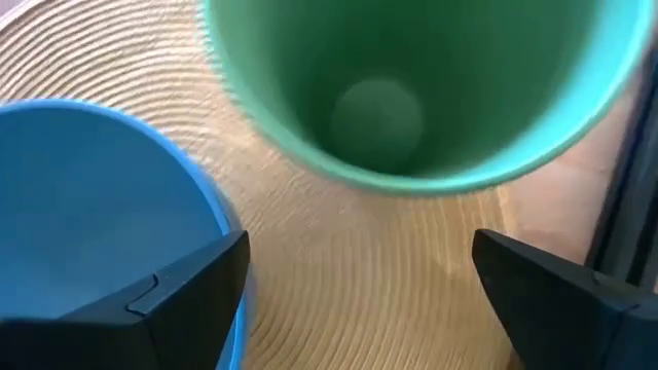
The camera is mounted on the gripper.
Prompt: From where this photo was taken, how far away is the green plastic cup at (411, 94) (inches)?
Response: Approximately 7.5 in

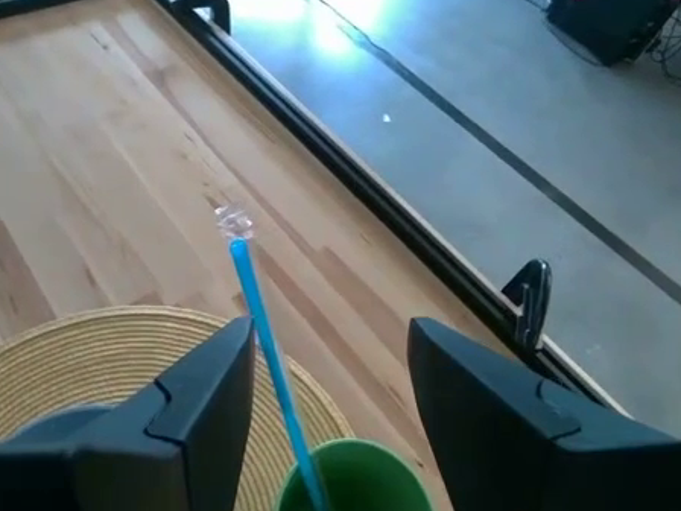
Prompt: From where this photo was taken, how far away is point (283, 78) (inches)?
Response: Approximately 80.8 in

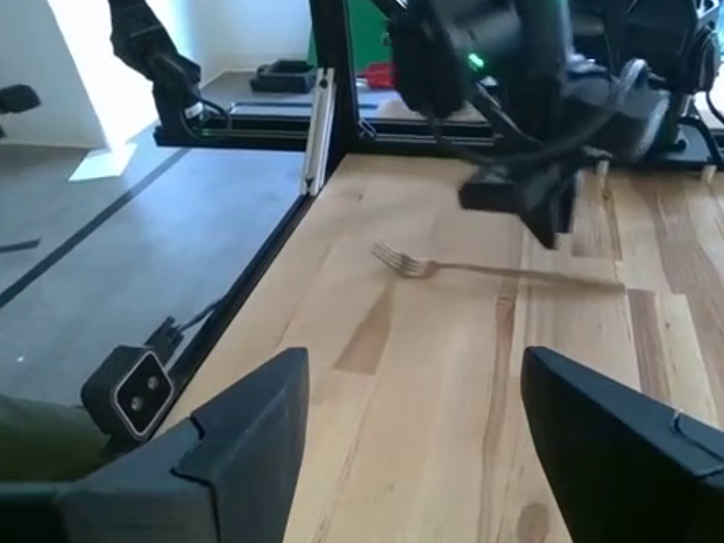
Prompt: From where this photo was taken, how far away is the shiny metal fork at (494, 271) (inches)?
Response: Approximately 18.5 in

